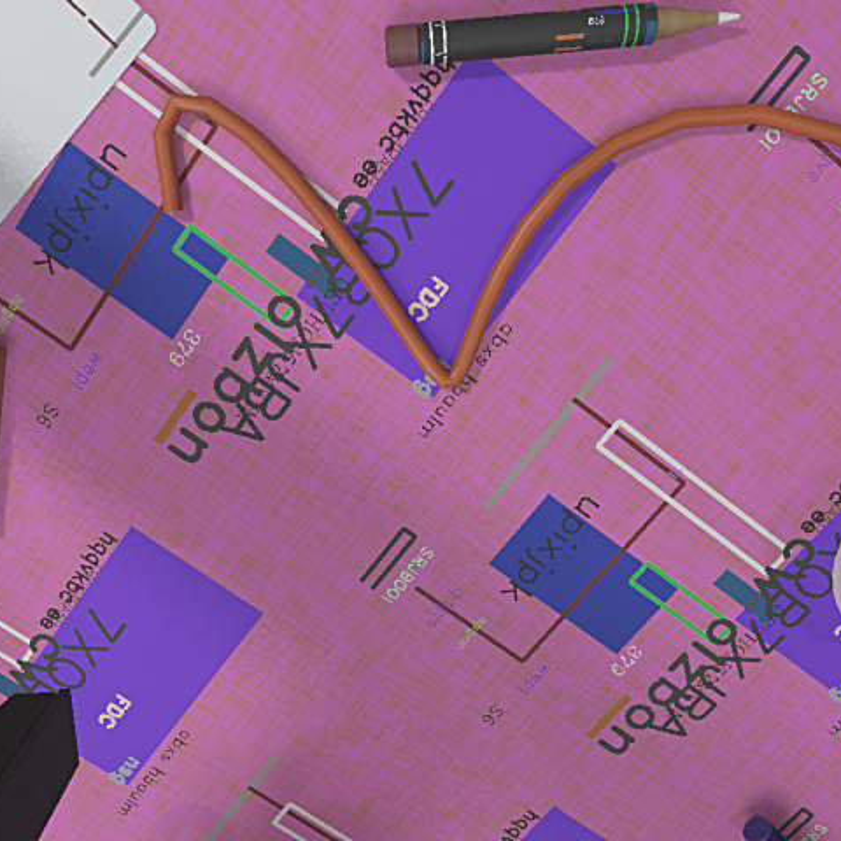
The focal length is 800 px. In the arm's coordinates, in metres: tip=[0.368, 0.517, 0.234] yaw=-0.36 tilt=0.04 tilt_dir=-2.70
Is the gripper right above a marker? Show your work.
Marker: at (542, 34)
Where the gripper would land: (420, 400)
Offset right in the picture ≈ 0.036 m
Offset up in the picture ≈ 0.113 m
Picture right, in the arm's axes = (cos(yaw), sin(yaw)) = (cos(-0.36), sin(-0.36)) = (0.936, -0.352)
Picture up, in the arm's axes = (-sin(yaw), cos(yaw)) = (0.352, 0.936)
Move = offset right × picture right + offset up × picture up = 0.036 × (0.936, -0.352) + 0.113 × (0.352, 0.936) = (0.073, 0.093) m
Goal = tip + move = (0.368, 0.517) + (0.073, 0.093) = (0.441, 0.610) m
Length of the move = √(0.073² + 0.093²) = 0.118 m
Lined up (within 0.02 m)? 0.118 ≥ 0.02, so no
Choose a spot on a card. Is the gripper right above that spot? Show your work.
Card: at (0, 90)
Where the gripper would land: (420, 400)
Offset right in the picture ≈ -0.131 m
Offset up in the picture ≈ 0.102 m
Picture right, in the arm's axes = (cos(yaw), sin(yaw)) = (cos(-0.36), sin(-0.36)) = (0.936, -0.352)
Picture up, in the arm's axes = (-sin(yaw), cos(yaw)) = (0.352, 0.936)
Move = offset right × picture right + offset up × picture up = -0.131 × (0.936, -0.352) + 0.102 × (0.352, 0.936) = (-0.087, 0.142) m
Goal = tip + move = (0.368, 0.517) + (-0.087, 0.142) = (0.281, 0.659) m
Length of the move = √((-0.087)² + 0.142²) = 0.167 m
Lined up (within 0.02 m)? 0.167 ≥ 0.02, so no
